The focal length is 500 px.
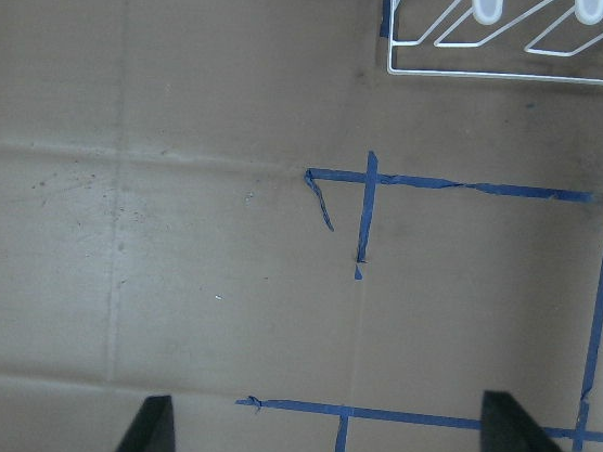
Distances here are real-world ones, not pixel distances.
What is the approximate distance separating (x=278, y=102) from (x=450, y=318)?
0.274 meters

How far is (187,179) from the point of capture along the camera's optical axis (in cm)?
50.0

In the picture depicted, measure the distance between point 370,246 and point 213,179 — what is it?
17.0cm

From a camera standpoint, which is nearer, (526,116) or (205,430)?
(526,116)

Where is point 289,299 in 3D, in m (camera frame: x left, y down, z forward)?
(0.013, 0.075, 0.511)

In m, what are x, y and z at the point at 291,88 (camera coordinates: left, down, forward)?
(0.010, -0.134, 0.490)

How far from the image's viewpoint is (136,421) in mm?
128

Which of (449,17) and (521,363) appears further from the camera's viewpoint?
(521,363)

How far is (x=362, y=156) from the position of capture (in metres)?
0.495

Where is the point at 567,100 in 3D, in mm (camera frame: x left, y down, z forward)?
(-254, -120, 487)

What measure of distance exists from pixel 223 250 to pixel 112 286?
12.2cm

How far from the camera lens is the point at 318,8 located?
0.481 metres

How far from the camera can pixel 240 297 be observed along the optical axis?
51.1 cm

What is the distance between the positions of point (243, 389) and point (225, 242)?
6.09 inches

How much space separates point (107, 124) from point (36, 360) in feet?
0.848

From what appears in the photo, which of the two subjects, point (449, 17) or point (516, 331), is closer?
point (449, 17)

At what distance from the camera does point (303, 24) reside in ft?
1.585

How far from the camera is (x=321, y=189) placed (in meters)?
0.499

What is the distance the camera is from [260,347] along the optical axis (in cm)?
51.6

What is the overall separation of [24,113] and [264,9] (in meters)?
0.260

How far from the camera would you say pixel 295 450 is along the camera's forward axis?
527 millimetres
